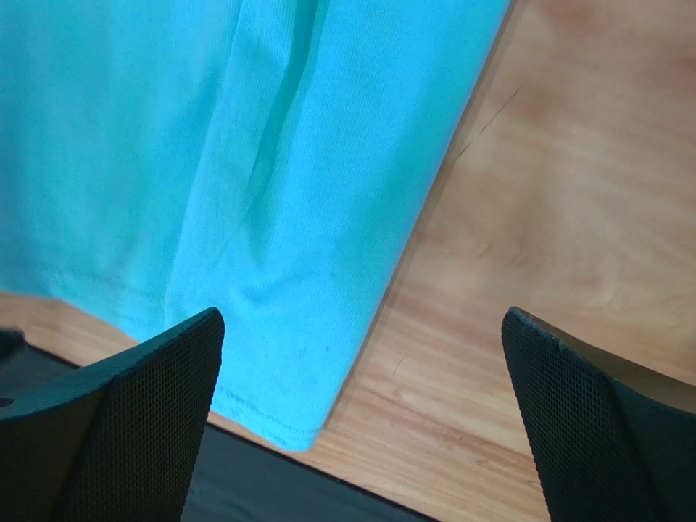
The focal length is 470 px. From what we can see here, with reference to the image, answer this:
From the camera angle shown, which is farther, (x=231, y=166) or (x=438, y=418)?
(x=438, y=418)

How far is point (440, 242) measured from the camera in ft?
0.688

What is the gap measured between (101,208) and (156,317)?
64 mm

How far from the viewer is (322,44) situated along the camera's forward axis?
184mm

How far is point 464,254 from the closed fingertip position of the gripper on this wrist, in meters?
0.078

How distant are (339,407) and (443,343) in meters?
0.072

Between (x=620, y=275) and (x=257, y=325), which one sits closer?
(x=620, y=275)

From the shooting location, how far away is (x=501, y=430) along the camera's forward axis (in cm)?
23.9

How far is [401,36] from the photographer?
0.574 feet

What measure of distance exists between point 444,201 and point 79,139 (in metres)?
0.177

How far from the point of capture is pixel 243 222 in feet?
0.729

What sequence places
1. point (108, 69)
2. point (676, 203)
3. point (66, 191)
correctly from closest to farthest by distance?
point (676, 203)
point (108, 69)
point (66, 191)

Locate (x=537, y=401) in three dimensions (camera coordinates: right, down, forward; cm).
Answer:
(4.8, 3.6, 11.7)

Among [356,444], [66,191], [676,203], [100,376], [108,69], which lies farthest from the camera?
[356,444]

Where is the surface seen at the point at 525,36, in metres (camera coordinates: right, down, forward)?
(0.067, -0.085, 0.172)

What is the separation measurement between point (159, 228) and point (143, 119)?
0.053 metres

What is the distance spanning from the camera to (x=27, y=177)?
0.245 meters

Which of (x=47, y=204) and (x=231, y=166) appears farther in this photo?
(x=47, y=204)

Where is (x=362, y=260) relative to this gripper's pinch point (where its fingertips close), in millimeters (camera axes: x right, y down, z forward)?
(1, -17, 66)

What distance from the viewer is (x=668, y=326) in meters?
0.199

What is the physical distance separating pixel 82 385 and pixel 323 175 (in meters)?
0.134

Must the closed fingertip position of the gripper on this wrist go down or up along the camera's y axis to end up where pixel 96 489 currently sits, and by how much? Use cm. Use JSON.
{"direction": "down", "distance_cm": 2.3}

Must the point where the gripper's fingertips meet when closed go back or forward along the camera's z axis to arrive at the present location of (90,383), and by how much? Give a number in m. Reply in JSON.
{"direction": "back", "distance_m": 0.061}

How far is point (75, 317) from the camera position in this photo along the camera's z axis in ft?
0.912

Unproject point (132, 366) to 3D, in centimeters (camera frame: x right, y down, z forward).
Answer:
(-4.4, 2.1, 9.7)

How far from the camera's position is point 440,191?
0.660 feet

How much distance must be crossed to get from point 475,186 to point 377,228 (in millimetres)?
46
